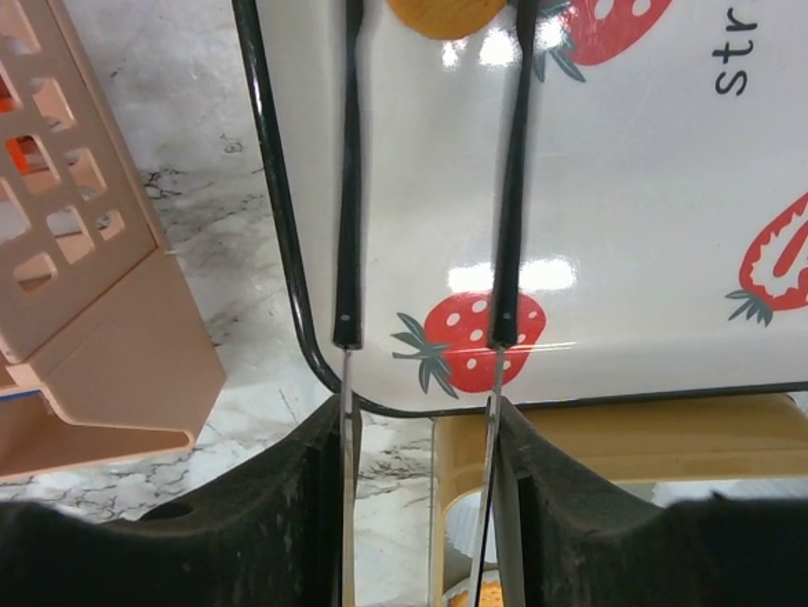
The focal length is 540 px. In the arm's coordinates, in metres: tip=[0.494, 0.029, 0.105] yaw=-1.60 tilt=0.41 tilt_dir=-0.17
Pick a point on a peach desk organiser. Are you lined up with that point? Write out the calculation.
Peach desk organiser: at (112, 373)
Where the gripper would land: (419, 294)
Error right in the picture ≈ -0.092 m
Error up in the picture ≈ 0.004 m
Picture right, in the arm's axes = (cos(yaw), sin(yaw)) = (cos(-1.60), sin(-1.60)) = (-0.029, -1.000)
Picture up, in the arm's axes = (-sin(yaw), cos(yaw)) = (1.000, -0.029)
Move = error right × picture right + error up × picture up = -0.092 × (-0.029, -1.000) + 0.004 × (1.000, -0.029) = (0.007, 0.092) m
Target = tip + move = (0.494, 0.029) + (0.007, 0.092) = (0.501, 0.121) m
Distance to move = √(0.007² + 0.092²) = 0.092 m
Lined up (within 0.02 m)? 0.092 ≥ 0.02, so no
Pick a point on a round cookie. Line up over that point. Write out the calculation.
Round cookie: at (443, 26)
Where the gripper would land: (419, 294)
Error right in the picture ≈ 0.011 m
Error up in the picture ≈ 0.095 m
Picture right, in the arm's axes = (cos(yaw), sin(yaw)) = (cos(-1.60), sin(-1.60)) = (-0.029, -1.000)
Picture up, in the arm's axes = (-sin(yaw), cos(yaw)) = (1.000, -0.029)
Move = error right × picture right + error up × picture up = 0.011 × (-0.029, -1.000) + 0.095 × (1.000, -0.029) = (0.095, -0.014) m
Target = tip + move = (0.494, 0.029) + (0.095, -0.014) = (0.589, 0.015) m
Distance to move = √(0.095² + (-0.014)²) = 0.096 m
Already lined up (within 0.02 m)? 0.096 ≥ 0.02, so no
